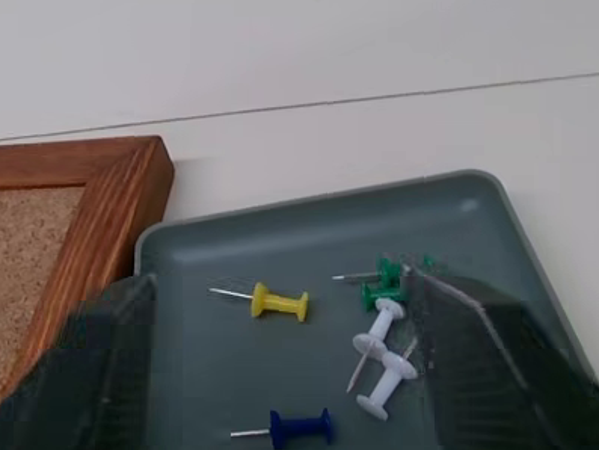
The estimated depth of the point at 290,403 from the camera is 14cm.
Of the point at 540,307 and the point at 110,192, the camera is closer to the point at 540,307.
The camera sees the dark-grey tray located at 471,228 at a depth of 17cm.
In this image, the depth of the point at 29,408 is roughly 6cm.
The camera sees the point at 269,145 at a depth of 20cm.
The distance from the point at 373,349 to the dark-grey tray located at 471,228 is 4cm.
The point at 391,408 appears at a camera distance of 14cm.
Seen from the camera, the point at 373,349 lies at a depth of 14cm.
